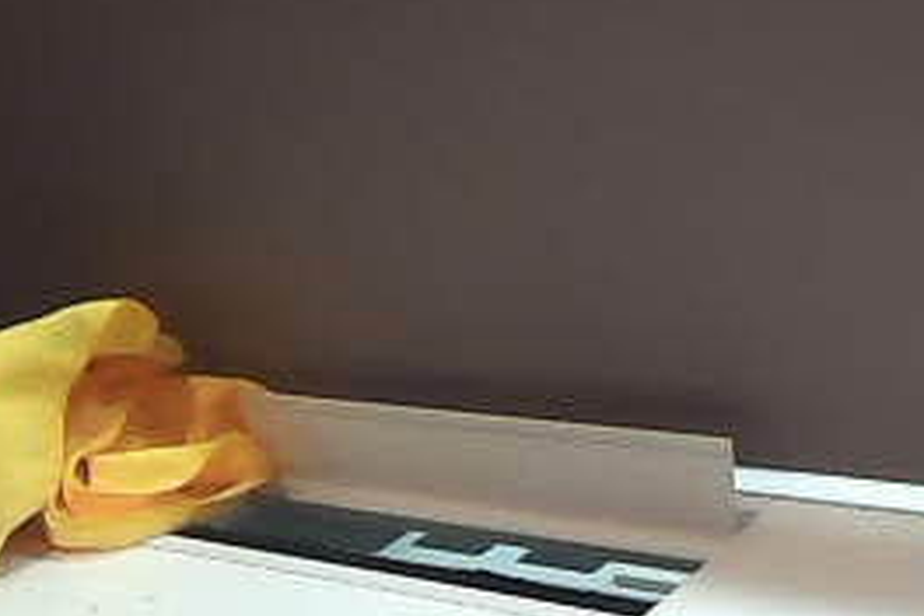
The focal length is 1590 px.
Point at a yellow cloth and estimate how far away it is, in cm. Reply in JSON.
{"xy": [82, 428], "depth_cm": 99.6}
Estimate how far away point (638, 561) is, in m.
0.829
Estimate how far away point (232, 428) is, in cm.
102.5
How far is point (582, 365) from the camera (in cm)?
88.6
